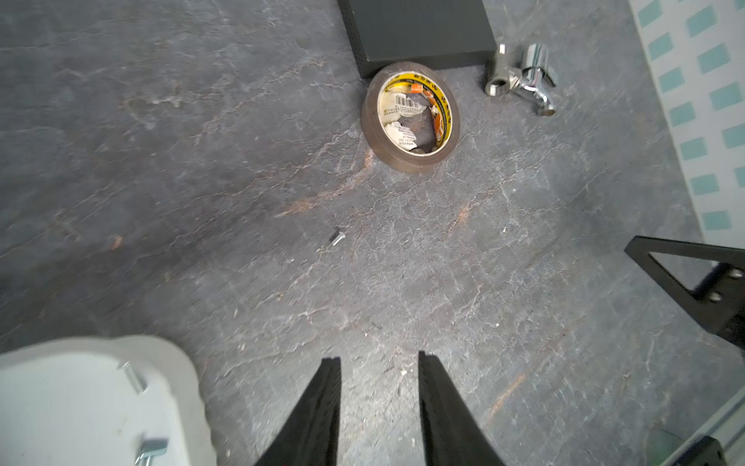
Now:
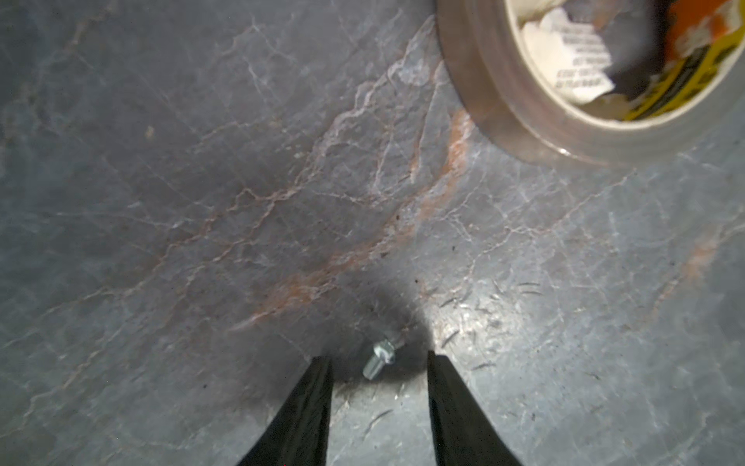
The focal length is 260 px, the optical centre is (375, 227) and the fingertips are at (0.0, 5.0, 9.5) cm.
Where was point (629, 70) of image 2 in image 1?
[425, 144]
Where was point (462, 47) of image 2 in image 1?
[368, 128]
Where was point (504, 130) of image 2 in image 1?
[384, 156]
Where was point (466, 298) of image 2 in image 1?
[372, 217]
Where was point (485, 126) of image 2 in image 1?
[377, 154]
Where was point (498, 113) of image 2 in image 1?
[381, 150]
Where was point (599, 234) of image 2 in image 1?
[422, 199]
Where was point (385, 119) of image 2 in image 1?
[342, 146]
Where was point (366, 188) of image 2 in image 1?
[334, 169]
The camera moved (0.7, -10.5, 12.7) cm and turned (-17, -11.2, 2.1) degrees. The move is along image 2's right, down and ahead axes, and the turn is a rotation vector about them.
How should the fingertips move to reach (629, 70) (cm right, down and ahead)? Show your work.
Same point in image 1: (425, 144)
Lens distortion: small
With the camera's turn undone = (425, 144) rotated by (17, 11.2, -2.1) degrees = (489, 34)
Disparity in x = 489 - 629 = -140 px
Pixels from centre = 489 - 375 = 114 px
Depth = (focal length * move right - pixels from centre * move ahead) / disparity = (260 * 0.7 - 114 * 12.7) / (-140) = (182 - 1447.8) / (-140) = -1265.8 / (-140) = 9.0 cm
Right of the camera ≈ 8.8 cm
Down from the camera ≈ -5.1 cm
From the fingertips = (right, down, depth) - fingertips = (8.8, -5.1, 9.0) - (0.0, 5.0, 9.5) = (8.8, -10.1, -0.5) cm
Would the fingertips close on that exact spot? no
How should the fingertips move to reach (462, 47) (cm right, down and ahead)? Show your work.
Same point in image 1: (368, 128)
Lens distortion: small
With the camera's turn undone = (368, 128) rotated by (17, 11.2, -2.1) degrees = (417, 22)
Disparity in x = 417 - 462 = -45 px
Pixels from centre = 417 - 375 = 42 px
Depth = (focal length * move right - pixels from centre * move ahead) / disparity = (260 * 0.7 - 42 * 12.7) / (-45) = (182 - 533.4) / (-45) = -351.4 / (-45) = 7.8 cm
Right of the camera ≈ 2.6 cm
Down from the camera ≈ -5.1 cm
From the fingertips = (right, down, depth) - fingertips = (2.6, -5.1, 7.8) - (0.0, 5.0, 9.5) = (2.6, -10.1, -1.7) cm
Would the fingertips close on that exact spot? no
